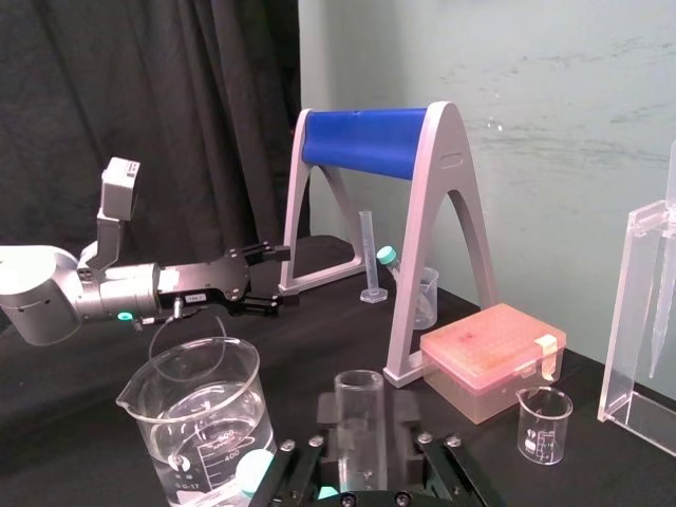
Does the spot at pixel (513, 380) fall at a range of less than 22 centimetres from the camera? True or false? -> False.
closer to camera: the spot at pixel (137, 25) or the spot at pixel (161, 199)? -> The spot at pixel (137, 25).
Of the spot at pixel (183, 148) and the spot at pixel (251, 295), which one is farther from the camera? -> The spot at pixel (183, 148).
What is the direct line distance between the spot at pixel (194, 300) and the spot at pixel (183, 148)? -> Approx. 83.2 centimetres.
What's the camera depth reading for the spot at pixel (194, 300)? -> Approx. 44.5 centimetres.
Looking at this photo, what's the depth of the spot at pixel (510, 252)? -> Approx. 83.8 centimetres.
Any idea how far the spot at pixel (161, 199) is from the spot at pixel (510, 252)? -> Approx. 97.4 centimetres.
